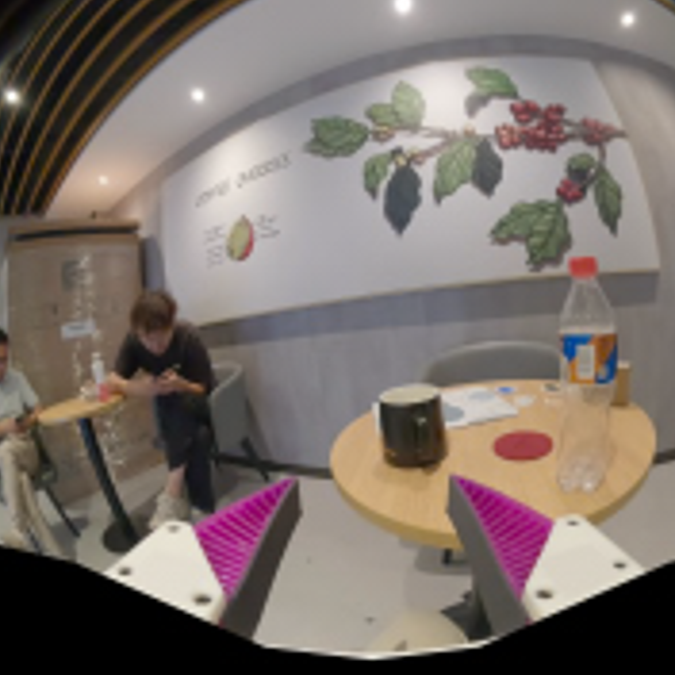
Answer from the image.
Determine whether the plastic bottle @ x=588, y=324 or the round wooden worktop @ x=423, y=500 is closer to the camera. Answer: Pretty sure it's the plastic bottle.
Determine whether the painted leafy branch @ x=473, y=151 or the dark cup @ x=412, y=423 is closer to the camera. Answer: Pretty sure it's the dark cup.
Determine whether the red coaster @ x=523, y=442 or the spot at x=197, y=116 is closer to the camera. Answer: Pretty sure it's the red coaster @ x=523, y=442.
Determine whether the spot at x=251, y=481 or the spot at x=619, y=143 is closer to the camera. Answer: Pretty sure it's the spot at x=619, y=143.
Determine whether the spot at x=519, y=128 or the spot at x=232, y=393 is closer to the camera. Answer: Pretty sure it's the spot at x=519, y=128.
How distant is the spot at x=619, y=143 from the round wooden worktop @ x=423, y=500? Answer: roughly 1728 mm
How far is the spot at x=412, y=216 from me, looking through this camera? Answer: Around 1432 mm.
